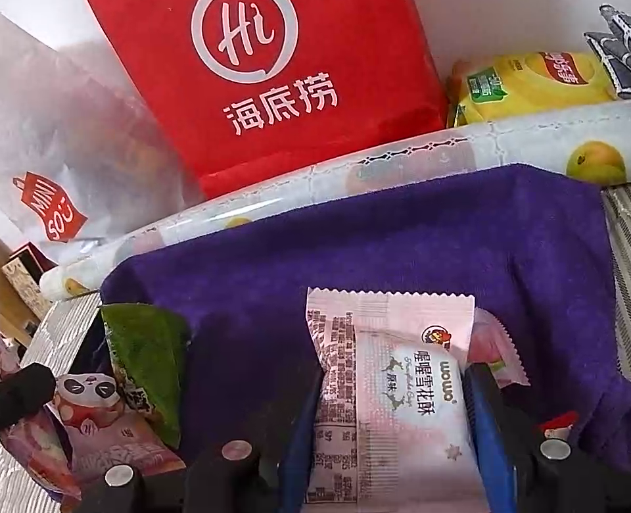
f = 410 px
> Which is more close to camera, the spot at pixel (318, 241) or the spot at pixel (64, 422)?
spot at pixel (64, 422)
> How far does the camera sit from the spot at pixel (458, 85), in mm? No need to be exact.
286
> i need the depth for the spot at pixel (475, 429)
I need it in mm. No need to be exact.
89
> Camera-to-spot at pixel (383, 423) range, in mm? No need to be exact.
93
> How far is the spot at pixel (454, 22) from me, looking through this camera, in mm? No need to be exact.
303
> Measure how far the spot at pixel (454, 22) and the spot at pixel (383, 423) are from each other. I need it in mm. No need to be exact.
344
